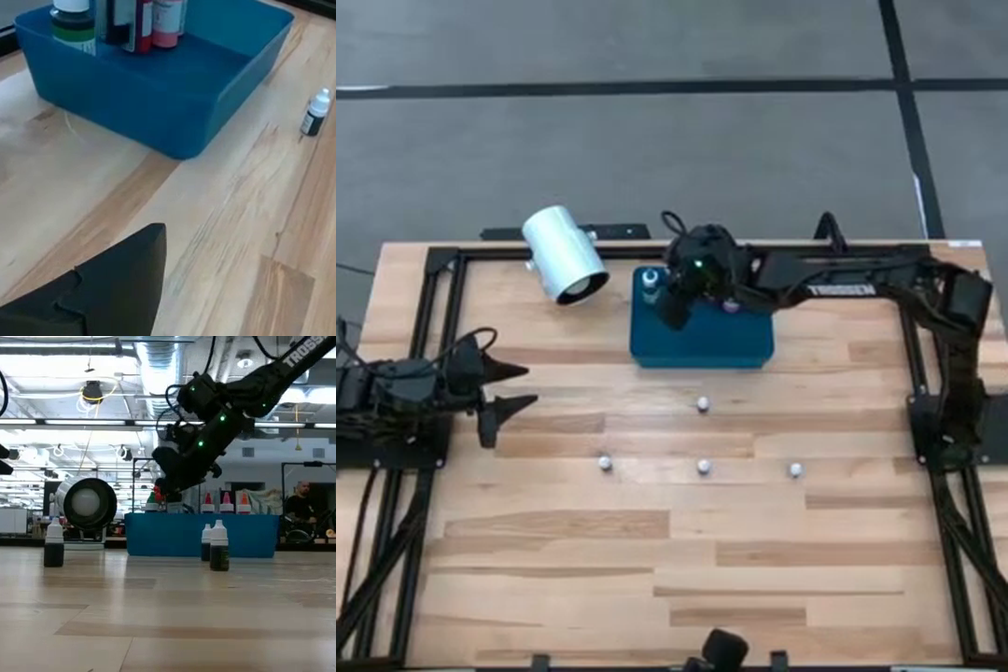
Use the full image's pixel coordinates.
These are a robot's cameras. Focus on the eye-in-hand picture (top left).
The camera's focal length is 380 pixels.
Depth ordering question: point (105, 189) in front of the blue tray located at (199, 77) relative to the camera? Yes
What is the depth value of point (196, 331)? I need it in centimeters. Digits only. 22.0
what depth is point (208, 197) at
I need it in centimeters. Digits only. 29.9
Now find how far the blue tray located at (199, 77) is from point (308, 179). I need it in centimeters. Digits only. 18.1
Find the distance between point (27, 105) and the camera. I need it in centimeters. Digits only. 36.3
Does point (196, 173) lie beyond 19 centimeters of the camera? Yes
